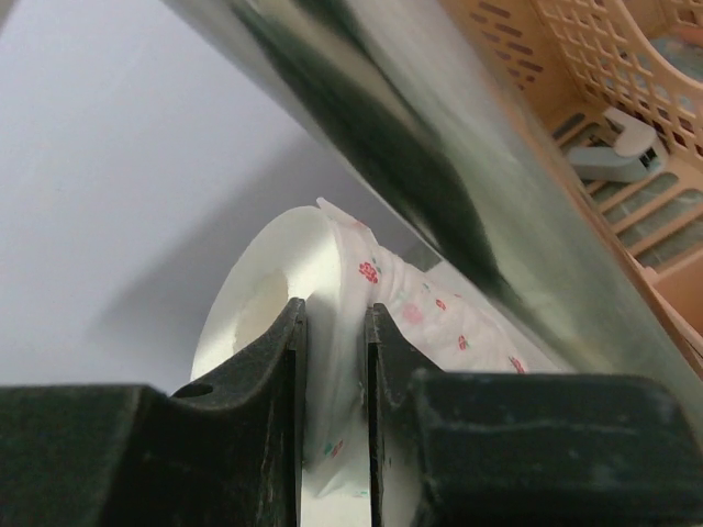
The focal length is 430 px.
Q: Please report the distance between the fingertips and the white roll. Roughly is fine.
A: about 2 cm
